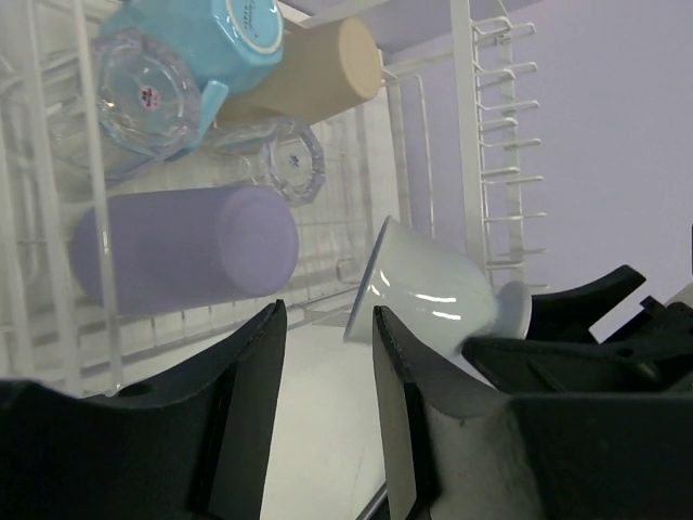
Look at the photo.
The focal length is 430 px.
gap fingertips the purple cup @ (184, 249): 10.3 centimetres
fingertip-to-light blue cup @ (217, 33) lateral offset: Left 6.9 centimetres
the tan cup @ (314, 70) left or right of hand: Left
the light blue cup @ (217, 33) approach-axis distance ahead of gripper: 17.0 centimetres
the tan cup @ (314, 70) distance along gripper axis: 23.5 centimetres
